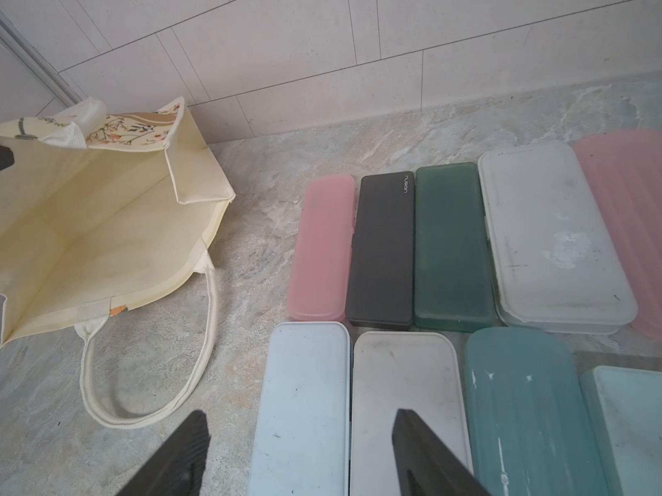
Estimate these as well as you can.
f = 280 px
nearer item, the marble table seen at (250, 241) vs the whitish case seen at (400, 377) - the whitish case
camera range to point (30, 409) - 36.0 cm
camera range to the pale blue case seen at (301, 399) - 26.2 cm
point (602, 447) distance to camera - 21.5 cm
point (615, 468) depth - 20.5 cm
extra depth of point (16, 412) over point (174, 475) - 30.1 cm
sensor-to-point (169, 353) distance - 35.5 cm
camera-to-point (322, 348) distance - 28.4 cm
